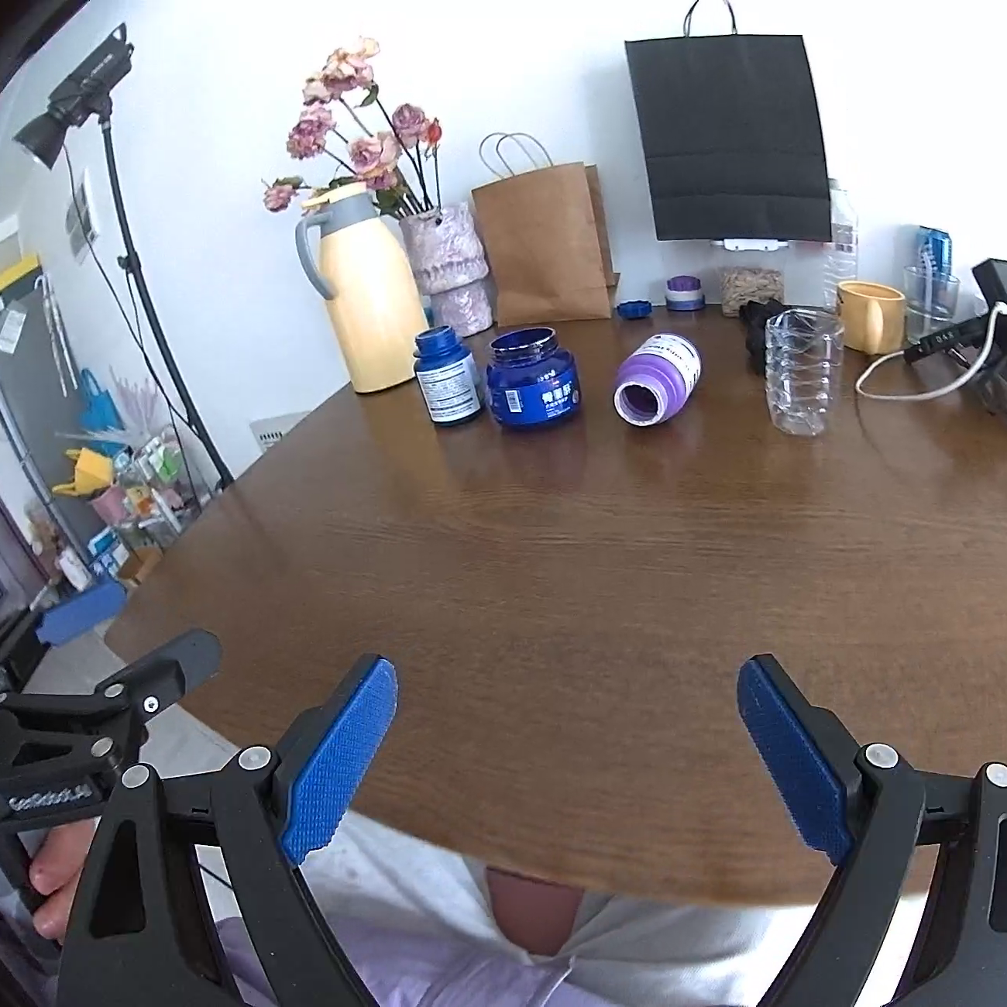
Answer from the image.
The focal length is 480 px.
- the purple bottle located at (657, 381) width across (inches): 2.4
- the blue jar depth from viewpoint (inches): 15.8
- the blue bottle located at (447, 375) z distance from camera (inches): 17.5
